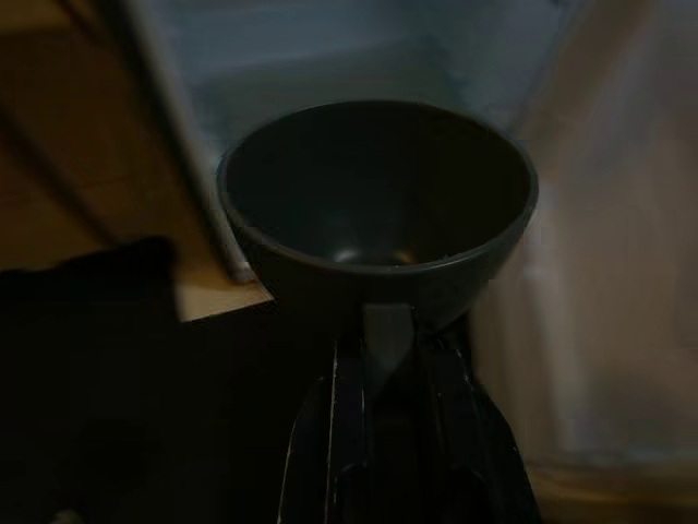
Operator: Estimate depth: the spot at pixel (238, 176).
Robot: About 0.136 metres
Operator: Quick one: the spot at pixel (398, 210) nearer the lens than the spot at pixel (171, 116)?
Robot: Yes
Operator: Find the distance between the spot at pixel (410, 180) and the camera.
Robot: About 0.174 metres
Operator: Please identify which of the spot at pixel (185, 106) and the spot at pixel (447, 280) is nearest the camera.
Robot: The spot at pixel (447, 280)
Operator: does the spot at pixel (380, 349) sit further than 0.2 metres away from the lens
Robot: No
